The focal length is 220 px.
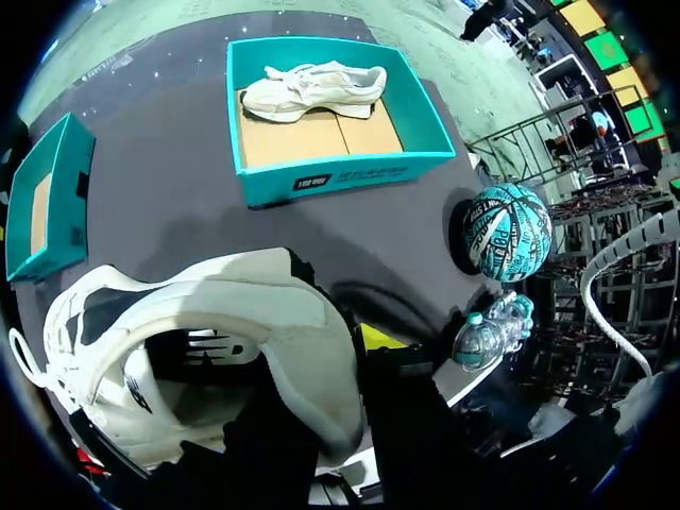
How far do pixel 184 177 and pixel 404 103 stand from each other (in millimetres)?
485

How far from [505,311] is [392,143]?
19.68 inches

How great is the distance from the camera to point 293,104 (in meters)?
0.354

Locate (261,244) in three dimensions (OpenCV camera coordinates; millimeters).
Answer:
(-142, 1, 369)

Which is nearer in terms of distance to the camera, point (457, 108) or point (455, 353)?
point (455, 353)

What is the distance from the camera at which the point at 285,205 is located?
1.281 feet

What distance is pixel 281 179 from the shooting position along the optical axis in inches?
11.27

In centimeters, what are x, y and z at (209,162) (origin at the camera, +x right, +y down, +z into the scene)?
(-25.3, -15.5, 34.9)

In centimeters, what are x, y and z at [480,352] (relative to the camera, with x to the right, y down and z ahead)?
(29.2, 23.2, 38.0)

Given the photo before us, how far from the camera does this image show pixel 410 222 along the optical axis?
477 mm

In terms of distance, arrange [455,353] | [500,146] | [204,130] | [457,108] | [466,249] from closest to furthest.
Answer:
[204,130] → [455,353] → [466,249] → [457,108] → [500,146]

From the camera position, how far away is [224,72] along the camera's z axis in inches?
14.32

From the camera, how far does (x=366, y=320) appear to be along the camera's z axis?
0.417 meters

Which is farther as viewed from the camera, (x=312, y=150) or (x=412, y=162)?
(x=312, y=150)

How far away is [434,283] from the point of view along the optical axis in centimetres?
48.2

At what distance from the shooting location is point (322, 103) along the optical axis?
38.4cm

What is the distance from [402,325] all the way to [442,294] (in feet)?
0.425

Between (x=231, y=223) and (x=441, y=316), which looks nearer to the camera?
(x=231, y=223)

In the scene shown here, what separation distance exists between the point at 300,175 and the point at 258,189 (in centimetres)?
6.3

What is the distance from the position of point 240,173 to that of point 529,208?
0.500 metres

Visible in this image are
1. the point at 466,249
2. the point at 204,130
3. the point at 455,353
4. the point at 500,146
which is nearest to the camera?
the point at 204,130

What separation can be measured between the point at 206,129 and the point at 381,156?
35.1 cm

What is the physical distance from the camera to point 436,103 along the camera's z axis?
1.891 ft
